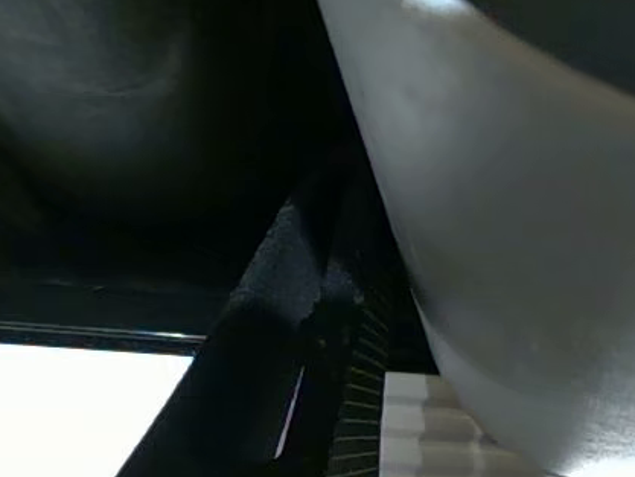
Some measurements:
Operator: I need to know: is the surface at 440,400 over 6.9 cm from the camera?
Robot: Yes
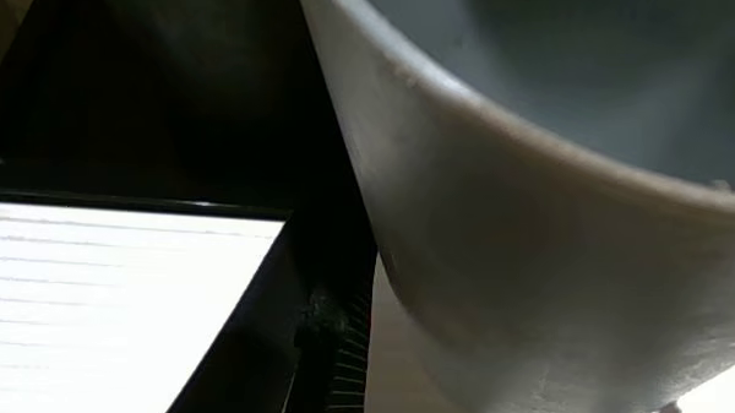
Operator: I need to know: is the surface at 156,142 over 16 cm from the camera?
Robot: Yes
